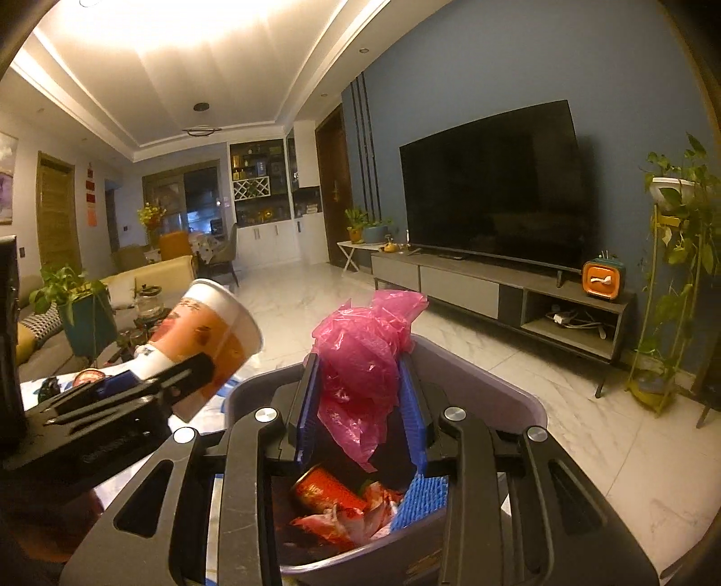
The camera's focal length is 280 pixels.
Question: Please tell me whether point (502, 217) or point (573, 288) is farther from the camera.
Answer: Point (502, 217).

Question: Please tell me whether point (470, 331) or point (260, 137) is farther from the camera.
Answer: Point (260, 137).

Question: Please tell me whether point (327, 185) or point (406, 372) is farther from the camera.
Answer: Point (327, 185).

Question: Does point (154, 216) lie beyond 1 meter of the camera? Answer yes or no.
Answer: Yes.

